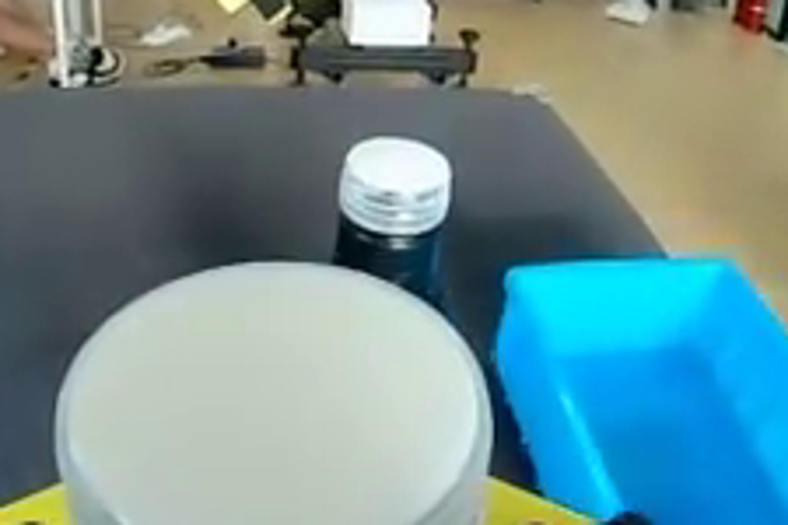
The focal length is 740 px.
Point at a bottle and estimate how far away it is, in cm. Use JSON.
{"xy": [394, 173], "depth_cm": 26.2}
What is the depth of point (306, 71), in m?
2.596
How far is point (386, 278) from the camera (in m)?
0.275
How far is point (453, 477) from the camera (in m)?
0.066
